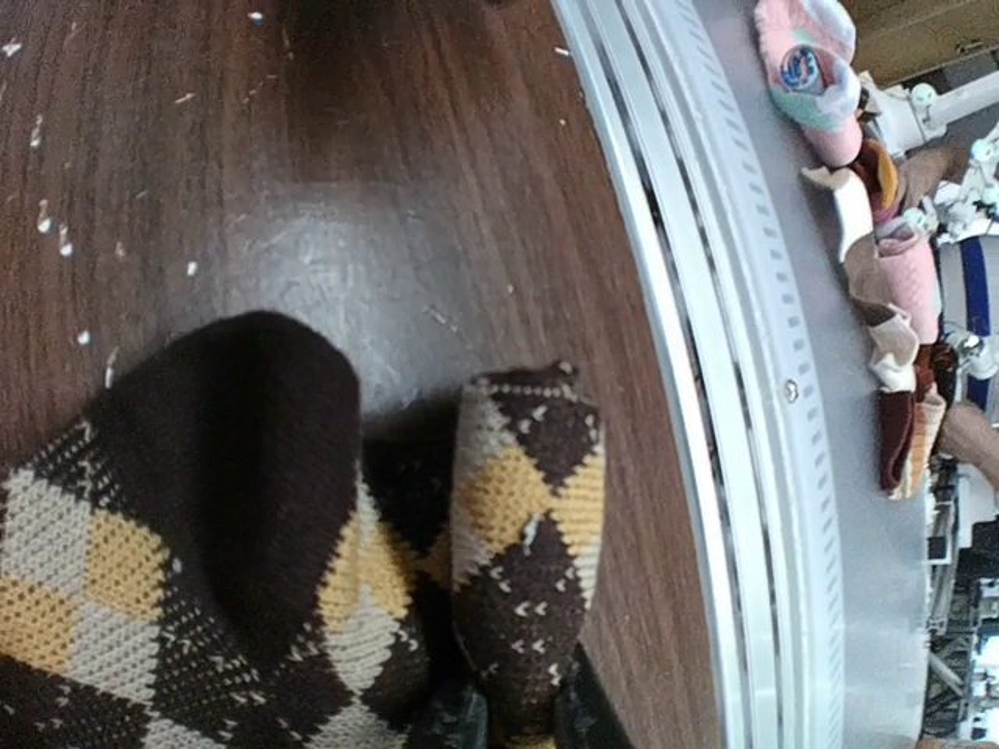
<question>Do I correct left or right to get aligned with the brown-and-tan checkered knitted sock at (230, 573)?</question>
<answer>left</answer>
